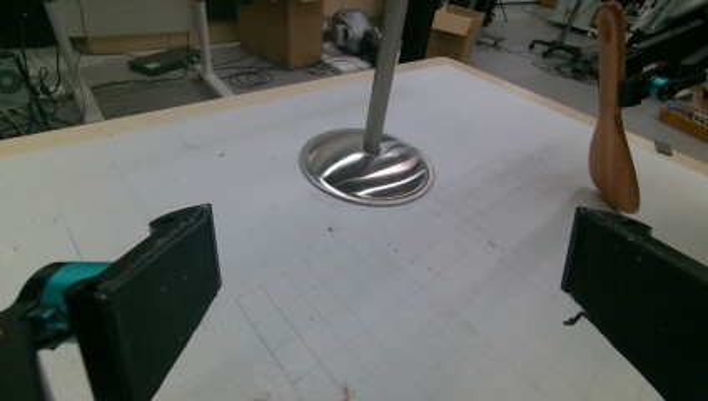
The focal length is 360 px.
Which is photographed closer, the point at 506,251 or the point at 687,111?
the point at 506,251

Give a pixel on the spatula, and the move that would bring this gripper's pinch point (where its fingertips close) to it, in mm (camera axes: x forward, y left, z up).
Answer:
[611,142], offset (236, -241, 63)

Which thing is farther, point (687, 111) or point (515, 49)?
point (515, 49)

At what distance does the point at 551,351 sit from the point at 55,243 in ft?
1.22

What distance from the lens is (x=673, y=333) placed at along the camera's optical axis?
66 mm

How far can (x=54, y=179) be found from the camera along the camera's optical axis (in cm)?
32.6

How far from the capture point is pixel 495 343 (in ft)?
0.83

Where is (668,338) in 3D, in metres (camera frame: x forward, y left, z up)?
(0.067, -0.059, -0.026)

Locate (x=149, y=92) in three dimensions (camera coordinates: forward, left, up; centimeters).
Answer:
(184.4, 104.9, 55.2)

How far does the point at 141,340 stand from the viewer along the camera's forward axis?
61 millimetres

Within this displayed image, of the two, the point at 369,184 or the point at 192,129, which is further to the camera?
the point at 192,129

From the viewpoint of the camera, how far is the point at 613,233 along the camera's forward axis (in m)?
0.08

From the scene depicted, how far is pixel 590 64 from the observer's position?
121.78 inches

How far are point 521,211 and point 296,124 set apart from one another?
282 mm

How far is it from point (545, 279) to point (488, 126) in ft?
0.93

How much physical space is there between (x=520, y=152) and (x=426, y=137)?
0.407ft

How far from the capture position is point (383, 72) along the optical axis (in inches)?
13.33

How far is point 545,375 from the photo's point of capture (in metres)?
0.24
